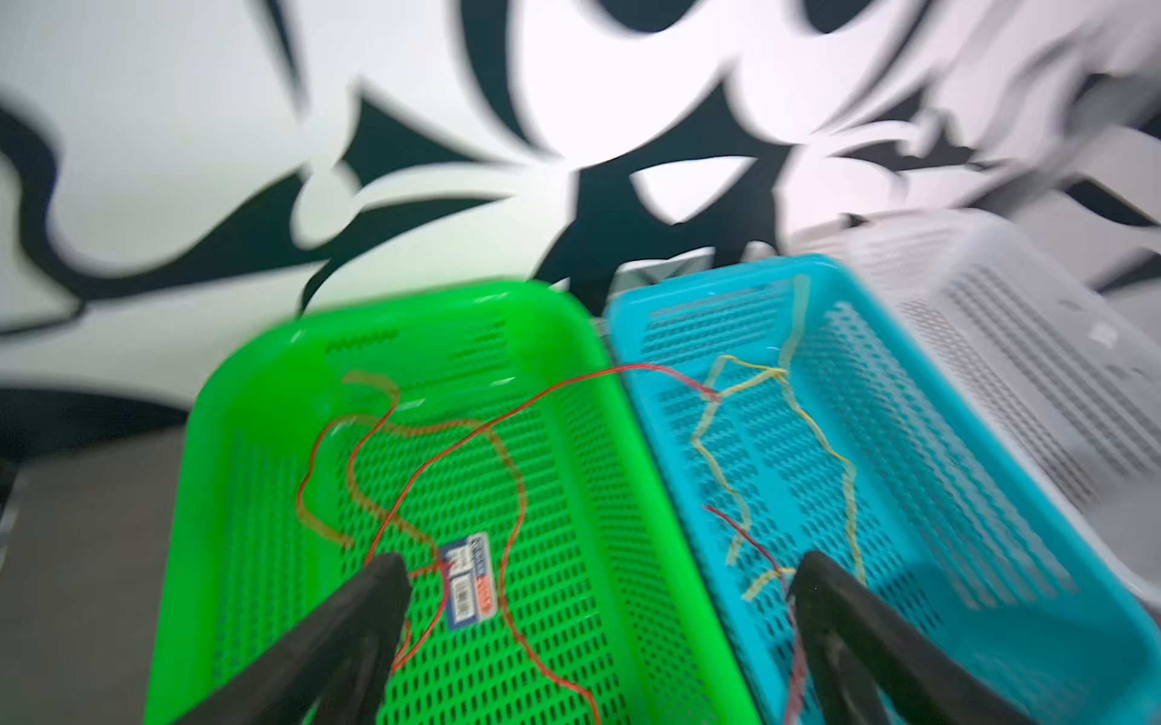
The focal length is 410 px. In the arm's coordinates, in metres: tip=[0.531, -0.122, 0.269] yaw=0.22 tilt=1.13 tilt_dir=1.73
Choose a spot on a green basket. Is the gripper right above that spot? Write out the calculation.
Green basket: at (606, 592)
Where the gripper would land: (547, 647)
Offset right in the picture ≈ 0.042 m
Offset up in the picture ≈ 0.032 m
Picture right, in the arm's axes = (cos(yaw), sin(yaw)) = (cos(0.22), sin(0.22)) = (0.976, 0.218)
Picture up, in the arm's axes = (-sin(yaw), cos(yaw)) = (-0.218, 0.976)
Move = offset right × picture right + offset up × picture up = 0.042 × (0.976, 0.218) + 0.032 × (-0.218, 0.976) = (0.034, 0.040) m
New position = tip + move = (0.531, -0.122) + (0.034, 0.040) = (0.565, -0.082) m
Distance to move = √(0.034² + 0.040²) = 0.052 m
Lined up (within 0.02 m)? 0.052 ≥ 0.02, so no
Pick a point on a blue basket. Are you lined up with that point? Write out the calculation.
Blue basket: at (981, 565)
Where the gripper would land: (547, 647)
Offset right in the picture ≈ 0.334 m
Offset up in the picture ≈ 0.050 m
Picture right, in the arm's axes = (cos(yaw), sin(yaw)) = (cos(0.22), sin(0.22)) = (0.976, 0.218)
Picture up, in the arm's axes = (-sin(yaw), cos(yaw)) = (-0.218, 0.976)
Move = offset right × picture right + offset up × picture up = 0.334 × (0.976, 0.218) + 0.050 × (-0.218, 0.976) = (0.315, 0.122) m
New position = tip + move = (0.531, -0.122) + (0.315, 0.122) = (0.846, 0.000) m
Distance to move = √(0.315² + 0.122²) = 0.338 m
Lined up (within 0.02 m)? 0.338 ≥ 0.02, so no
